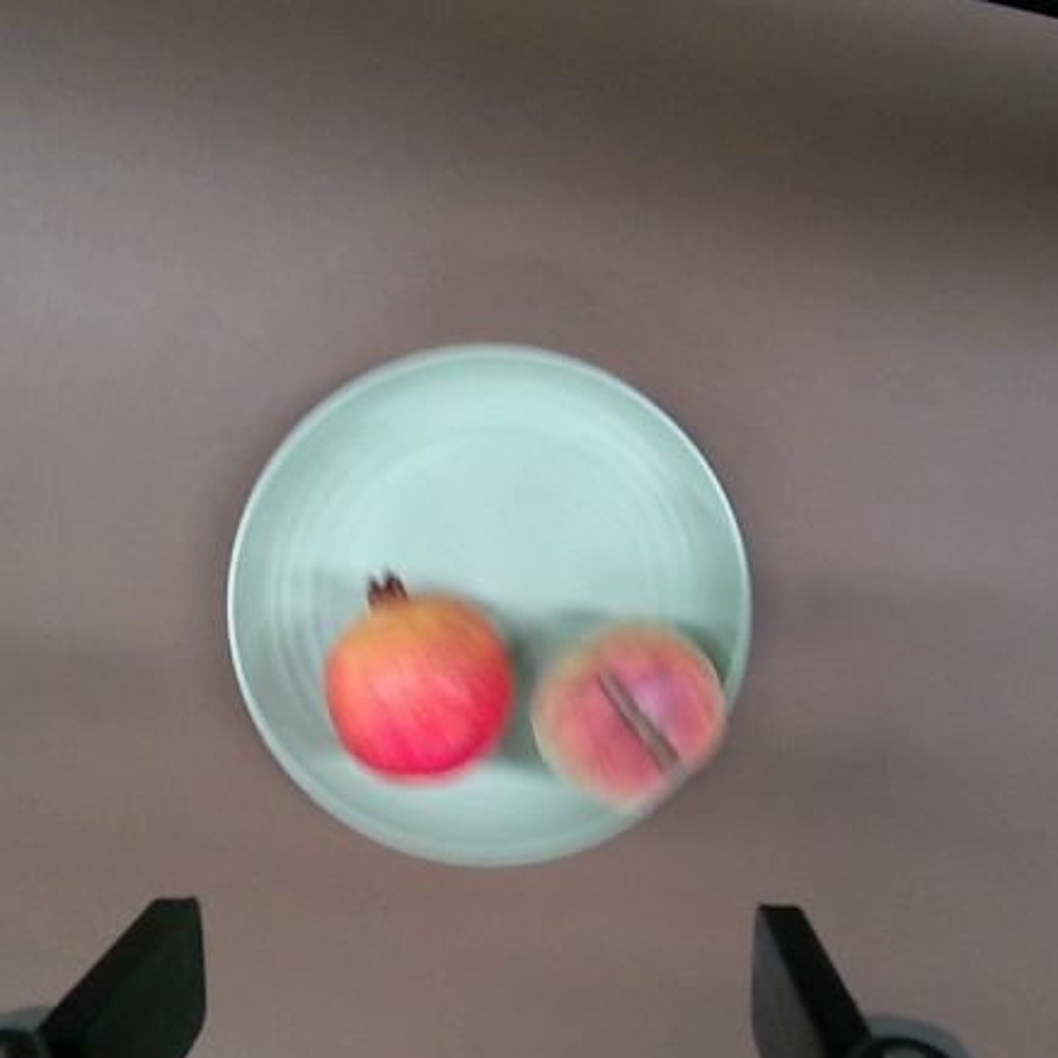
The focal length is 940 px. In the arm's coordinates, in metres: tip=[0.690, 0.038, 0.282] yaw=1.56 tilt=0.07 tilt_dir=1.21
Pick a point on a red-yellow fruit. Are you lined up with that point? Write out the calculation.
Red-yellow fruit: pixel (415, 676)
Where the gripper would land: (480, 664)
Offset right in the image ≈ -0.024 m
Offset up in the image ≈ -0.001 m
Image right, in the arm's axes = (cos(yaw), sin(yaw)) = (cos(1.56), sin(1.56)) = (0.011, 1.000)
Image up, in the arm's axes = (-sin(yaw), cos(yaw)) = (-1.000, 0.011)
Move = offset right × image right + offset up × image up = -0.024 × (0.011, 1.000) + (-0.001) × (-1.000, 0.011) = (0.001, -0.024) m
New position = tip + move = (0.690, 0.038) + (0.001, -0.024) = (0.691, 0.014) m
Length of the move = √(0.001² + (-0.024)²) = 0.024 m
Lined up (within 0.02 m)? 0.024 ≥ 0.02, so no
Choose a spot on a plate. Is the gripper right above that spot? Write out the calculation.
Plate: pixel (502, 473)
Where the gripper would land: (480, 664)
Offset right in the image ≈ 0.012 m
Offset up in the image ≈ 0.073 m
Image right, in the arm's axes = (cos(yaw), sin(yaw)) = (cos(1.56), sin(1.56)) = (0.011, 1.000)
Image up, in the arm's axes = (-sin(yaw), cos(yaw)) = (-1.000, 0.011)
Move = offset right × image right + offset up × image up = 0.012 × (0.011, 1.000) + 0.073 × (-1.000, 0.011) = (-0.073, 0.013) m
New position = tip + move = (0.690, 0.038) + (-0.073, 0.013) = (0.617, 0.051) m
Length of the move = √((-0.073)² + 0.013²) = 0.074 m
Lined up (within 0.02 m)? 0.074 ≥ 0.02, so no
